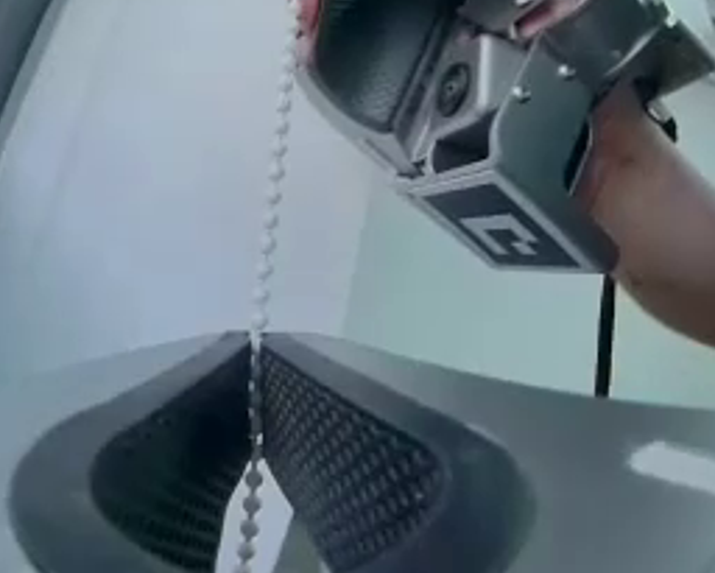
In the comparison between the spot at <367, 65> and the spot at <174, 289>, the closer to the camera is the spot at <367, 65>.
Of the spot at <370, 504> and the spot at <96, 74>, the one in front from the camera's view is the spot at <370, 504>.
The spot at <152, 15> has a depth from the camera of 18.8 centimetres.
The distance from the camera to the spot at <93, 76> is 18.4 centimetres.
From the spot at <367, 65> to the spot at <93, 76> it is 16.1 centimetres.
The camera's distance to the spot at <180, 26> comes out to 19.2 centimetres.
